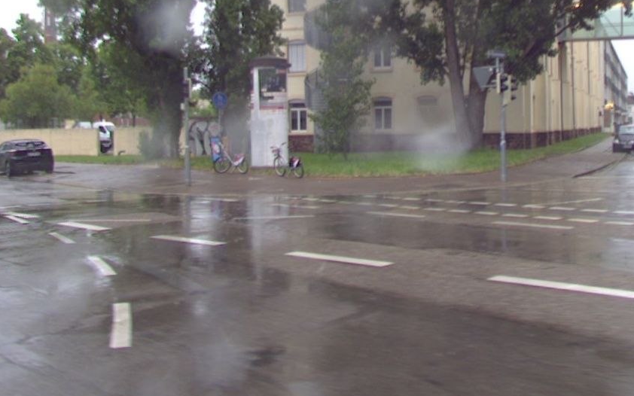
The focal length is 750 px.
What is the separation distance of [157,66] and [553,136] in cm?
3002

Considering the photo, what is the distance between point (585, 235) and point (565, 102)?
53.0 m

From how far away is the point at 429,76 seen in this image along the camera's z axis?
3591cm

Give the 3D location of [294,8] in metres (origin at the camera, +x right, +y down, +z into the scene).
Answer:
(-1.58, -13.17, 53.11)

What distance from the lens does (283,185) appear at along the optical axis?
76.4 ft

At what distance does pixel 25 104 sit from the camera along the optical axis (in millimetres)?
55749

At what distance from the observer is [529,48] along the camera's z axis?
107ft

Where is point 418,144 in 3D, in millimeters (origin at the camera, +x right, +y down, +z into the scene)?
(6183, -3153, 45198)

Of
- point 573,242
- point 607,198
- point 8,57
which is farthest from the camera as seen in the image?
point 8,57

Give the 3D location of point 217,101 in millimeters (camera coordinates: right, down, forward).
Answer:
(-3693, -3584, 28557)

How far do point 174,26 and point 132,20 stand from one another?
171 centimetres

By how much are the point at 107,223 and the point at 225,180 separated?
39.0 feet

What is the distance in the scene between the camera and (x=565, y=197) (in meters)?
17.3

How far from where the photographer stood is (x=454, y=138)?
4413cm

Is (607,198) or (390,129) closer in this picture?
(607,198)

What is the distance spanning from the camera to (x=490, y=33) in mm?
31192

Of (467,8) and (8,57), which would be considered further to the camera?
(8,57)

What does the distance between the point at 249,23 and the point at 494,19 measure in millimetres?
10405

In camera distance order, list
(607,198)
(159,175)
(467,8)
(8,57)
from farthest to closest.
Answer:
1. (8,57)
2. (467,8)
3. (159,175)
4. (607,198)

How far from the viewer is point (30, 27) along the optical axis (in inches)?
3054

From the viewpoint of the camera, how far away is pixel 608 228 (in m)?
11.4

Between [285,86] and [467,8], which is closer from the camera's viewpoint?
[285,86]

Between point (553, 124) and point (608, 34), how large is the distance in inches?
423
